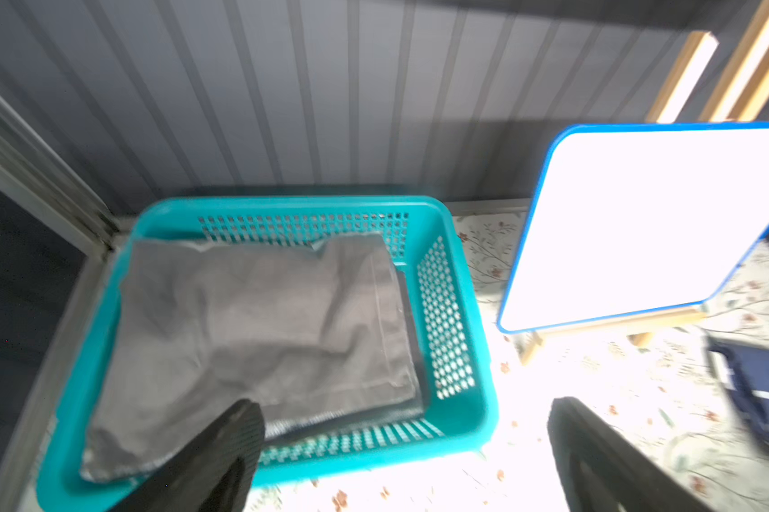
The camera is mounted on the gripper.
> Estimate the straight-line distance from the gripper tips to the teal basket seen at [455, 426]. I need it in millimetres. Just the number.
223
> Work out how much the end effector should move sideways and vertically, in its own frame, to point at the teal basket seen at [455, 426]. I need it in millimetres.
right: 50, then down: 184
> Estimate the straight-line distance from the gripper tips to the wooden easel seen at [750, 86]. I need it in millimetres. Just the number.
348
